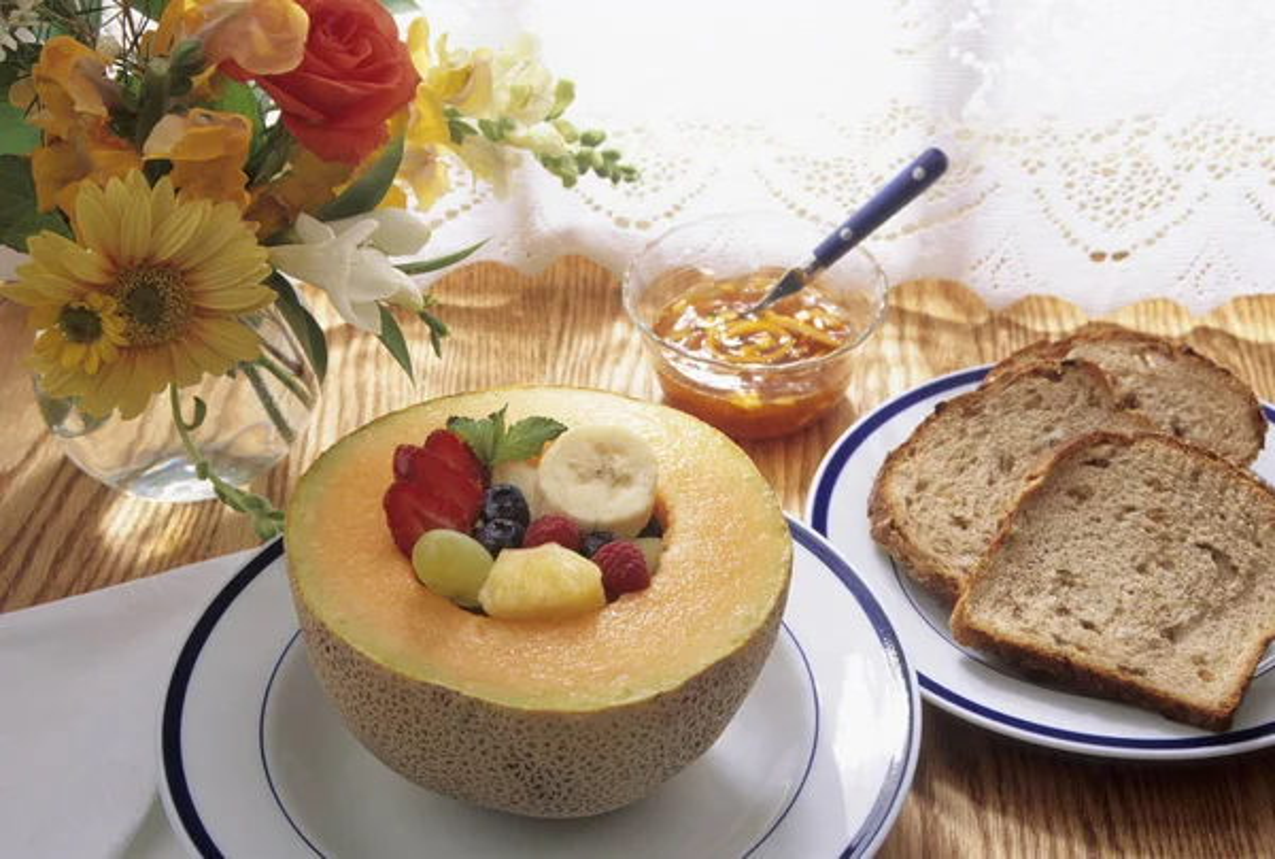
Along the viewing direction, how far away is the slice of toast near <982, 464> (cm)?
I'd estimate 78.7 cm.
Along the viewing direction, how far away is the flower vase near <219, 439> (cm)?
I'd estimate 78.0 cm.
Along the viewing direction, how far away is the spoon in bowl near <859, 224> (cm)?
I'd estimate 84.6 cm.
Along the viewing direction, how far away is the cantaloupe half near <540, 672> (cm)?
I'd estimate 60.6 cm.
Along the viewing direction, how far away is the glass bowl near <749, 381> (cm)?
I'd estimate 82.0 cm.
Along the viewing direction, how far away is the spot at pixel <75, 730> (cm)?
I'd estimate 69.0 cm.
